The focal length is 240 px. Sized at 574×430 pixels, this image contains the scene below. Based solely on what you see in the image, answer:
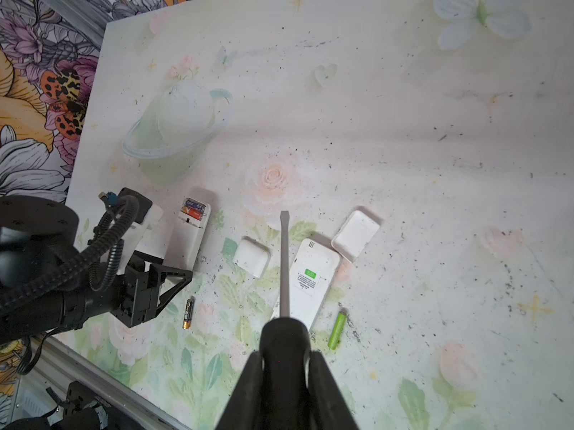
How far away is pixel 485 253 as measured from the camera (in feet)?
0.84

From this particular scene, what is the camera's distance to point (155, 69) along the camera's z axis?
51.4 cm

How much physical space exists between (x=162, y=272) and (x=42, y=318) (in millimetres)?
114

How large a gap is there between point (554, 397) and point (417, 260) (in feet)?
0.52

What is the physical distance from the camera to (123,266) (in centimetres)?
28.2

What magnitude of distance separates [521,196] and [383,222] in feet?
0.44

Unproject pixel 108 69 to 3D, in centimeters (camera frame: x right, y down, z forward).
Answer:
(-41.9, -31.8, 58.0)

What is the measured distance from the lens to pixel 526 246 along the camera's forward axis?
245 millimetres

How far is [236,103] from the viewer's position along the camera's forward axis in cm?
41.8

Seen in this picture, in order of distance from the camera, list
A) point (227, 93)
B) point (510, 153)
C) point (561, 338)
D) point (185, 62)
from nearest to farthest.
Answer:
point (561, 338)
point (510, 153)
point (227, 93)
point (185, 62)

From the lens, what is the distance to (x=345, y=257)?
301 mm

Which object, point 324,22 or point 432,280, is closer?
point 432,280

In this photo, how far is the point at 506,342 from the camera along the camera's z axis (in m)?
0.24

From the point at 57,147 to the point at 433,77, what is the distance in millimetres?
779

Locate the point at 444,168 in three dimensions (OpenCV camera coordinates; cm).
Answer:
(18.3, -4.9, 28.4)

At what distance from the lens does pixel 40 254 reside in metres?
0.20

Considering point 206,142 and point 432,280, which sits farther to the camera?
point 206,142

